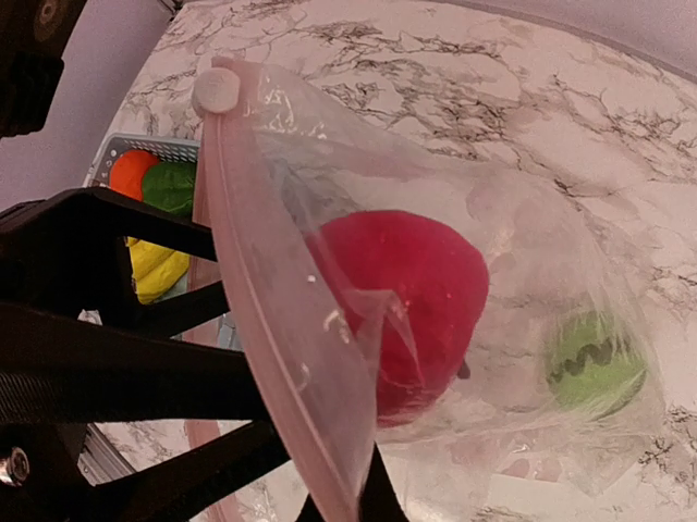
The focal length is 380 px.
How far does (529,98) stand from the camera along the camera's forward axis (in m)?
0.317

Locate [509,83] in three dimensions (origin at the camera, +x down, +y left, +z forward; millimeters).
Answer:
(-178, -172, 327)

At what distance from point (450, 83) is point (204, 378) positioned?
1.246 feet

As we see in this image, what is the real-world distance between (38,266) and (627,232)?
387mm

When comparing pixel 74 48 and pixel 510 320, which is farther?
pixel 74 48

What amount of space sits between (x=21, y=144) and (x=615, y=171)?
839mm

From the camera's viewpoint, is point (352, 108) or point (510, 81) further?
point (352, 108)

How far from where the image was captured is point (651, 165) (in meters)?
0.263

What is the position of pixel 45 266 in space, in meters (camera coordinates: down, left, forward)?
(0.003, 0.083, 0.084)

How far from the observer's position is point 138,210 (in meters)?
0.117

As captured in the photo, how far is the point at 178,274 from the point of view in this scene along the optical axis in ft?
1.300

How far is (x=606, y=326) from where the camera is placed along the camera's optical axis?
0.258m

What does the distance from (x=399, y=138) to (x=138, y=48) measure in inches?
23.82

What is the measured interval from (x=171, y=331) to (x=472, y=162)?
0.952ft

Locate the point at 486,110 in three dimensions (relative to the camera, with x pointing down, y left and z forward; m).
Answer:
(-0.145, -0.144, 0.331)

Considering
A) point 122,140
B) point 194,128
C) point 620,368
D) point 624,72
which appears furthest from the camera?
point 194,128

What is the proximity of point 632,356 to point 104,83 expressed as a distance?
87.9cm

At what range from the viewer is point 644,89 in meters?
0.273

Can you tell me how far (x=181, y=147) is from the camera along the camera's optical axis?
35.4 cm

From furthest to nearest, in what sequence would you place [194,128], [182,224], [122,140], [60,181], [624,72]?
[60,181] > [194,128] > [122,140] > [624,72] > [182,224]

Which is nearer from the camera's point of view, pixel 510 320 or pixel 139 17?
pixel 510 320

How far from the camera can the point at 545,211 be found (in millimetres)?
293

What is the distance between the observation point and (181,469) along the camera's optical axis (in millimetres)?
65
